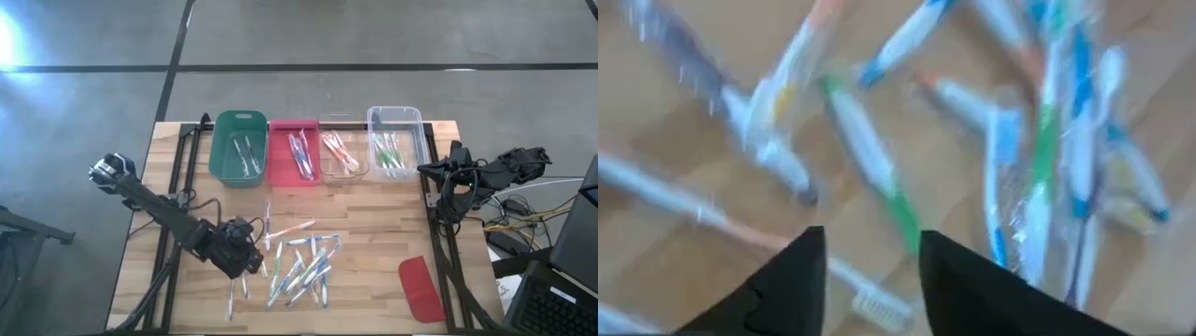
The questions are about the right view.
Distance from the jaw tips to the green-accented brush @ (870,168) along the approach axis? 4.6 in.
